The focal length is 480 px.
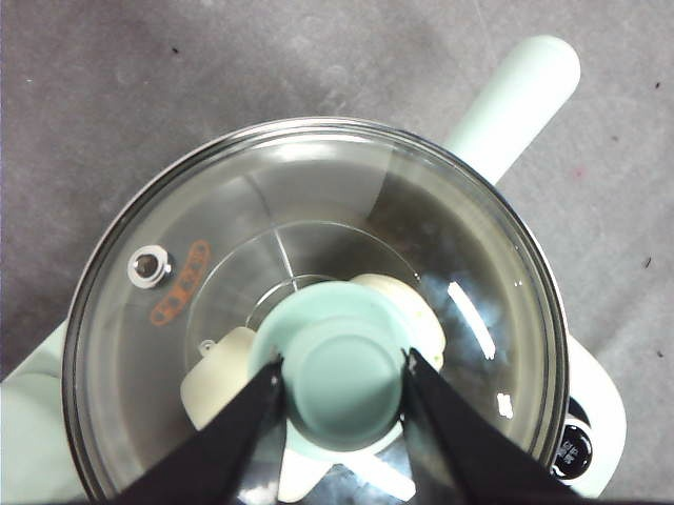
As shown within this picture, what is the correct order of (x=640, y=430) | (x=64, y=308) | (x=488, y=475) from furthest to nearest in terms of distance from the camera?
1. (x=640, y=430)
2. (x=64, y=308)
3. (x=488, y=475)

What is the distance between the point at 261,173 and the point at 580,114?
10.42 inches

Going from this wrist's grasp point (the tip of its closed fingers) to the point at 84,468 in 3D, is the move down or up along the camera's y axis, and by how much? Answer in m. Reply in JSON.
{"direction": "down", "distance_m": 0.033}

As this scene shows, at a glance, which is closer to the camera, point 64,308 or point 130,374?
point 130,374

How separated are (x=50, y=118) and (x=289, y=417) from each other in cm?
26.8

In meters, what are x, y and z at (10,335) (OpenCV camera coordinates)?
(-0.191, 0.047, 0.274)

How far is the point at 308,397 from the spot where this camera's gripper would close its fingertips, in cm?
2.0

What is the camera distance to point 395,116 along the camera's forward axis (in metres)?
0.312

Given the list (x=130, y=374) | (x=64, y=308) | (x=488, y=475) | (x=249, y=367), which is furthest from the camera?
(x=64, y=308)

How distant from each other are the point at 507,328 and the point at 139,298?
0.403 ft

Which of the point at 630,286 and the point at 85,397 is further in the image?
the point at 630,286

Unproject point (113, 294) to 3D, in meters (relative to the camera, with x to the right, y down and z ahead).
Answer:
(-0.071, 0.013, 0.147)

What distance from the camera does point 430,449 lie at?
9.2cm

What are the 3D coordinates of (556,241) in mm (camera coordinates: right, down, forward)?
(141, -8, 320)

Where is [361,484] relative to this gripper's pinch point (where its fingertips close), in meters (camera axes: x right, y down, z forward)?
(0.005, 0.057, 0.057)

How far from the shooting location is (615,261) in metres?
0.324

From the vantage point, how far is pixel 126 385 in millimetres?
152

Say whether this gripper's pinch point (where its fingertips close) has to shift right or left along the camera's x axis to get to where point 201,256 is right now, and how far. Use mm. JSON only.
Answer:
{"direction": "left", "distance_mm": 49}

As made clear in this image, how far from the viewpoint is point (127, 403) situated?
15.1cm

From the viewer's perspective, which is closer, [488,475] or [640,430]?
[488,475]

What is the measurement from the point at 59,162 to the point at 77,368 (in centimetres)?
19.1

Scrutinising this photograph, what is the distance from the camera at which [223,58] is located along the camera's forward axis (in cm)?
30.1

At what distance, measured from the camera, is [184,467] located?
0.075m

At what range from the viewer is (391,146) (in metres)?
0.160

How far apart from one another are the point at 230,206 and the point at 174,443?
0.265ft

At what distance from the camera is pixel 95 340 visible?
0.475 feet

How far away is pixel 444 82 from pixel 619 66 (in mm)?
128
